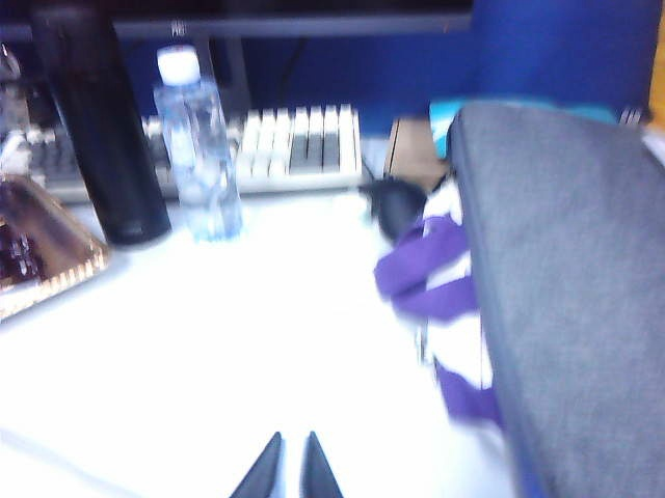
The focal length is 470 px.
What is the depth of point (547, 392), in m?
0.235
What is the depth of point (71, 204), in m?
0.539
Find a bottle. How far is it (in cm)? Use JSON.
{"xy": [198, 156], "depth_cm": 41.9}
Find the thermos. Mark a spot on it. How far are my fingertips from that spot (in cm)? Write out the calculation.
Where the fingertips would meet: at (294, 431), depth ≈ 9.6 cm
Thermos: at (105, 125), depth ≈ 41.2 cm
Forward = object depth - fingertip depth = 41.2 - 9.6 = 31.6 cm
Right of the fingertips ≈ -19.3 cm
Down from the fingertips ≈ -14.4 cm
Distance = √(forward² + right² + down²) = √(31.6² + (-19.3)² + (-14.4)²) = 39.7 cm
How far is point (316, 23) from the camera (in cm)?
50.4
